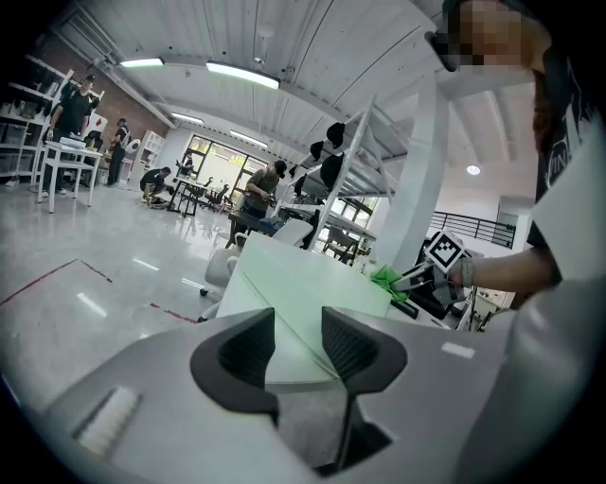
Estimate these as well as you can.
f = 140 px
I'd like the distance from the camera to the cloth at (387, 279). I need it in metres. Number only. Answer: 0.329
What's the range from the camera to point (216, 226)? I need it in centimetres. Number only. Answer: 308.7
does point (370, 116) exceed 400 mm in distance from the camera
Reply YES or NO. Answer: YES
